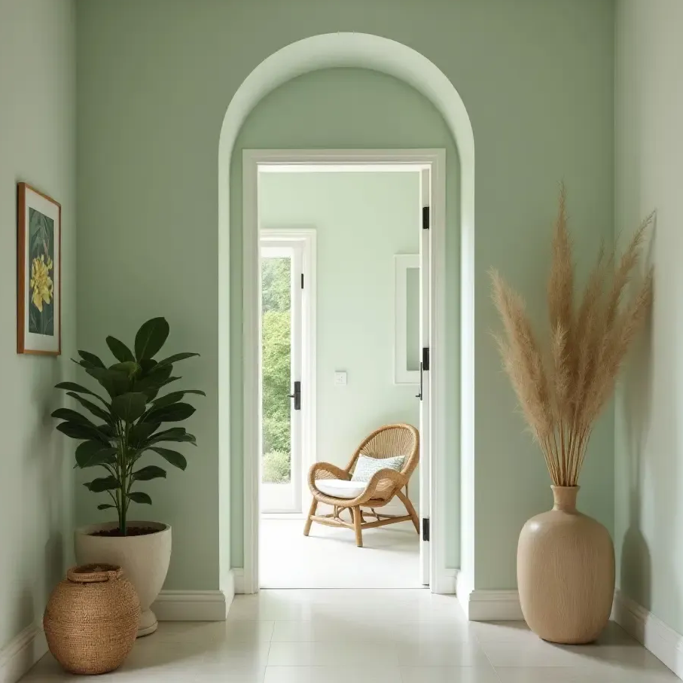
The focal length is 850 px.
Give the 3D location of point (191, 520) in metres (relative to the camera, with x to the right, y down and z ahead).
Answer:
(-0.66, 0.79, 3.71)

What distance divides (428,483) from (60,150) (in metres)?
2.28

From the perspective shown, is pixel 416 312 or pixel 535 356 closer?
pixel 535 356

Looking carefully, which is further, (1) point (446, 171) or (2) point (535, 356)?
(1) point (446, 171)

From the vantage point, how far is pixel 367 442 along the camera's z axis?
19.3ft

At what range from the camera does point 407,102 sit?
409 centimetres

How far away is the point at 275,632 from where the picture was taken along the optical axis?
11.5 feet

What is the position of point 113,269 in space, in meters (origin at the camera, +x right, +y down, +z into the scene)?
(-1.00, -0.32, 3.74)

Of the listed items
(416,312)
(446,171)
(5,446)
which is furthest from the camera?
(416,312)

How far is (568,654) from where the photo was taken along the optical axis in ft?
10.6

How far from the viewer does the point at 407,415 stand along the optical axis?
6105mm

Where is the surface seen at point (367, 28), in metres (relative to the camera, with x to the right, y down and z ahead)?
(0.12, -1.36, 3.73)

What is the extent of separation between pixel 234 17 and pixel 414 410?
320 centimetres

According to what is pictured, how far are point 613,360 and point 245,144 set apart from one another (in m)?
1.98

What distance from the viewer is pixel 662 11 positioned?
3.23 metres

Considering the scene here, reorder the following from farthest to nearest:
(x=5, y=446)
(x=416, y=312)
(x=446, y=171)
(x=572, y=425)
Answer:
(x=416, y=312) > (x=446, y=171) > (x=572, y=425) > (x=5, y=446)

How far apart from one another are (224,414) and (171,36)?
169 cm

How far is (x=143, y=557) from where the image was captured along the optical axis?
131 inches

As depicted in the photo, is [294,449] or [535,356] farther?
[294,449]

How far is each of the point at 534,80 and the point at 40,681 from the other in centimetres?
312

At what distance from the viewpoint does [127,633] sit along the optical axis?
10.0 ft

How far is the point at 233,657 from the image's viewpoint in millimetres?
3203

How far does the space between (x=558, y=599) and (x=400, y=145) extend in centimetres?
217
